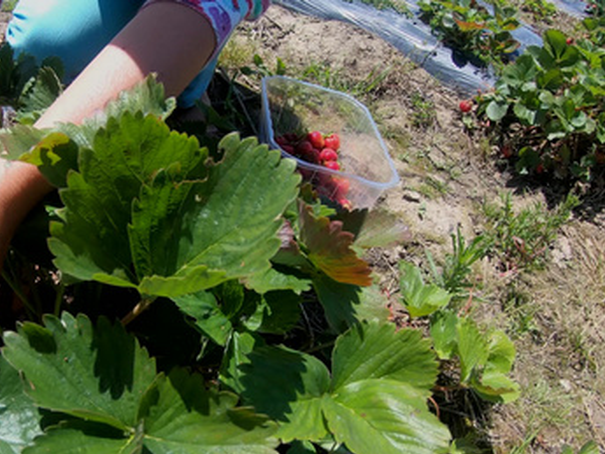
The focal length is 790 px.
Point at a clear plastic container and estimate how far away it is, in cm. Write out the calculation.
Location: (328, 120)
Opposite edges: (263, 79), (384, 190)
Apparent size = √((384 - 263)² + (190 - 79)²) = 164 px
True size ≈ 16.2 cm
Distance = focal length × true size / apparent size = 790 × 16.2 / 164 = 78.0 cm
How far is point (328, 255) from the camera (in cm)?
32.5
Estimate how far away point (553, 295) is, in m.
0.684
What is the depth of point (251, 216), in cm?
30.8
